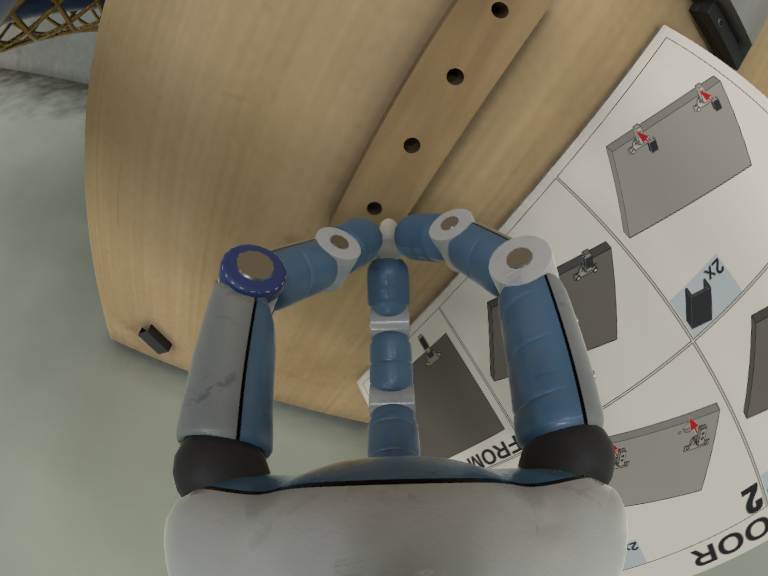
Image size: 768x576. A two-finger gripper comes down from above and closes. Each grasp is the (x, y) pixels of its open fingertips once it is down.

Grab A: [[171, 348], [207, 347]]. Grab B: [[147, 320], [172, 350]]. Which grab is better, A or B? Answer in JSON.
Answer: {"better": "B", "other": "finger_hits_object"}

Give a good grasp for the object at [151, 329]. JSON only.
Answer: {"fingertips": [[140, 319], [172, 352]]}

